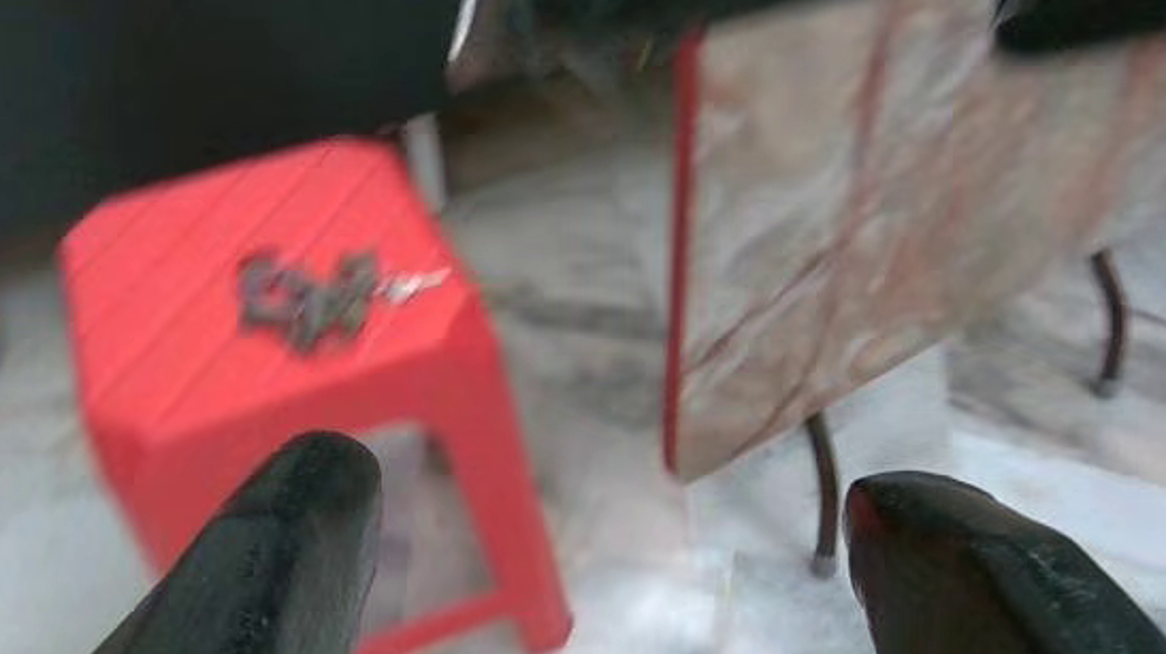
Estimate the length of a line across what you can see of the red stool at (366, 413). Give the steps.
Physical size: about 25.9 cm
Edge pixels: (110, 482), (506, 377)
Apparent size = sqrt((506 - 110)^2 + (482 - 377)^2) = 410 px
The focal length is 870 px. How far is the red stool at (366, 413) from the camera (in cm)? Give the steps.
Depth = focal length * physical size / apparent size = 870 * 25.9 / 410 = 55.0 cm
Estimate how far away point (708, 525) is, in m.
1.00
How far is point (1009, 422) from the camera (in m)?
1.10
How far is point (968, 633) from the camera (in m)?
0.07
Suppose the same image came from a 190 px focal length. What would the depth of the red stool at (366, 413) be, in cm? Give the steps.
Depth = focal length * physical size / apparent size = 190 * 25.9 / 410 = 12.0 cm
